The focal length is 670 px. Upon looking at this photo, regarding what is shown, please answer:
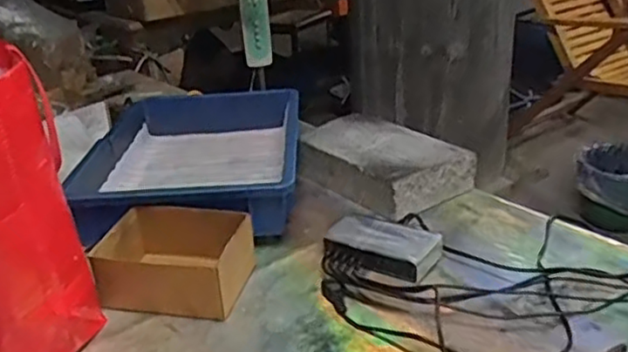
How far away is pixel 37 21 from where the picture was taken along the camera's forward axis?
4.304ft

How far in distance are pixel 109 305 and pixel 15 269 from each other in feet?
0.497

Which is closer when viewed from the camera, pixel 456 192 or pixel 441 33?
pixel 456 192

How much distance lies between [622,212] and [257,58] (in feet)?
3.213

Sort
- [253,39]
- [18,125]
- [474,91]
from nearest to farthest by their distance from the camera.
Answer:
1. [18,125]
2. [253,39]
3. [474,91]

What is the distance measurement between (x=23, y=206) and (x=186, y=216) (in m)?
0.224

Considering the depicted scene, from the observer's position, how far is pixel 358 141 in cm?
95.2

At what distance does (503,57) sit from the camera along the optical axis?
178.5 centimetres

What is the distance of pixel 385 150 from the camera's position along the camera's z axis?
92.1 centimetres

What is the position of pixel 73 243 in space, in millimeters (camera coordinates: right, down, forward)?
(-230, 65, 638)

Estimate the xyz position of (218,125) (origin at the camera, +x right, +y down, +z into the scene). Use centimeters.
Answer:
(-16.1, -8.5, 112.3)

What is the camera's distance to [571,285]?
2.295 feet

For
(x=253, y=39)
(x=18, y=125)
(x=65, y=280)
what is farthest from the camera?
(x=253, y=39)

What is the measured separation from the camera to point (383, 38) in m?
1.705

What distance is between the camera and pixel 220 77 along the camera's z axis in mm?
2237

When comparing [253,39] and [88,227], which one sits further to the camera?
[253,39]

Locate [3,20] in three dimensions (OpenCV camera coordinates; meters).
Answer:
(-0.602, -0.302, 1.289)

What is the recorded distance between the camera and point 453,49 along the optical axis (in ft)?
5.426

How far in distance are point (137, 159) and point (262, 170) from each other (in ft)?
0.663

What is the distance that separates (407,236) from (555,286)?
0.552 feet

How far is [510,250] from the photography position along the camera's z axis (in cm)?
79.0

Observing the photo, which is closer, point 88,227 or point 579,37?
point 88,227

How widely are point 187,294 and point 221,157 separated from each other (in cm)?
37.6
